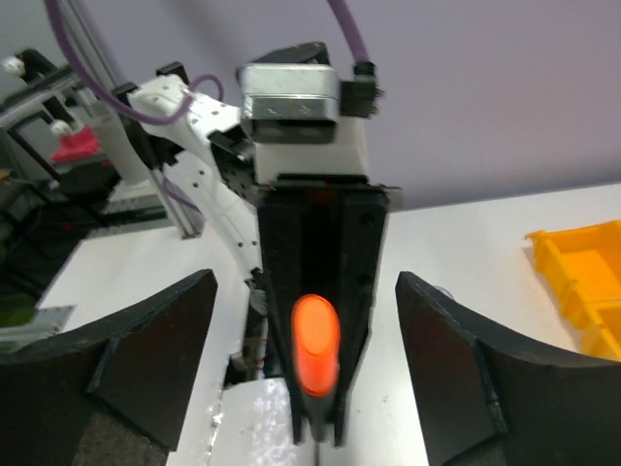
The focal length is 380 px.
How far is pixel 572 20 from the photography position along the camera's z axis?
59.9cm

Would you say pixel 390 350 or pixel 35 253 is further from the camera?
pixel 35 253

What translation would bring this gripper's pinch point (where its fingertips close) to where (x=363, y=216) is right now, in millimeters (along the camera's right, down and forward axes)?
(28, -26, 39)

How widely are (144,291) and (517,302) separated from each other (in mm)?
689

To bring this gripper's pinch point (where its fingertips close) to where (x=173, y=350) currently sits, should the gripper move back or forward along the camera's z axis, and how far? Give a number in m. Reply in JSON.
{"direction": "back", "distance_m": 0.042}

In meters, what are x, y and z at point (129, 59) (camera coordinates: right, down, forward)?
(-0.320, -0.289, 0.638)

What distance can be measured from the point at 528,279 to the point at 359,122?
56.0cm

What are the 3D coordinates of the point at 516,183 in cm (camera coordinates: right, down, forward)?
(41.8, -10.0, 80.1)

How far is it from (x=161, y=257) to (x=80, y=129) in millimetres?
766

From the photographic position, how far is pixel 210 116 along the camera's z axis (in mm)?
373

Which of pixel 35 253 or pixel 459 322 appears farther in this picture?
pixel 35 253

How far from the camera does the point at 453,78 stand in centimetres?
65.9

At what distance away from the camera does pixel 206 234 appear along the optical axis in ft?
2.854

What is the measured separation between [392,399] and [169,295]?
48.2 cm

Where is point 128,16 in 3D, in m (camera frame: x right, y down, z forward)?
(-0.300, -0.336, 0.593)

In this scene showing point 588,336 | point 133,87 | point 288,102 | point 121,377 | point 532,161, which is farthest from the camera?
point 532,161

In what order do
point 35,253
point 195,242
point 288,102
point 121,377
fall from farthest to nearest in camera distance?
point 35,253, point 195,242, point 288,102, point 121,377

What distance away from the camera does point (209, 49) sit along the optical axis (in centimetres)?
62.5

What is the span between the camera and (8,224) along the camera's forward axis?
2397 millimetres

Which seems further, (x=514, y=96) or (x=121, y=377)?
(x=514, y=96)

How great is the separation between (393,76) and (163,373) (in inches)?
25.83

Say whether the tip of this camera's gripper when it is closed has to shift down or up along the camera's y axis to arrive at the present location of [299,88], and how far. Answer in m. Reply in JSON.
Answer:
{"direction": "up", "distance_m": 0.077}

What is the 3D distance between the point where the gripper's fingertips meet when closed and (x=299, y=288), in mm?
48

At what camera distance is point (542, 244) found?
584mm

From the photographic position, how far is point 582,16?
1.950ft

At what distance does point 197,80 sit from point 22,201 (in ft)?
8.901

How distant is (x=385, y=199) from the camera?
19.1 centimetres
